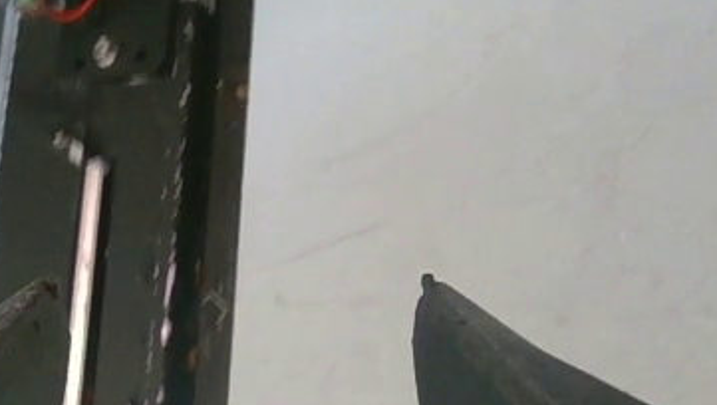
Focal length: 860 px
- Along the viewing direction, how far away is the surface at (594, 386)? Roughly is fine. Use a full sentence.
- The surface at (594, 386) has a depth from the camera of 103 millimeters.
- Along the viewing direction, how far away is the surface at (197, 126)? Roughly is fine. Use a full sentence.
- The surface at (197, 126) has a depth from the camera of 439 millimeters.
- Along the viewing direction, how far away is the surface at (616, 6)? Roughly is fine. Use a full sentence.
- The surface at (616, 6) has a depth from the camera of 386 millimeters.
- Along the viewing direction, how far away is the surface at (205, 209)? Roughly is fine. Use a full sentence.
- The surface at (205, 209) has a depth from the camera of 431 millimeters.
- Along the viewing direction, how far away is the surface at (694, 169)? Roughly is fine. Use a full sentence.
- The surface at (694, 169) has a depth from the camera of 362 millimeters.
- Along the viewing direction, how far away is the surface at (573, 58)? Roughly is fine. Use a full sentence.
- The surface at (573, 58) has a depth from the camera of 387 millimeters.
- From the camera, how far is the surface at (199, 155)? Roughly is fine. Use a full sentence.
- The surface at (199, 155) appears at a camera distance of 437 millimeters.
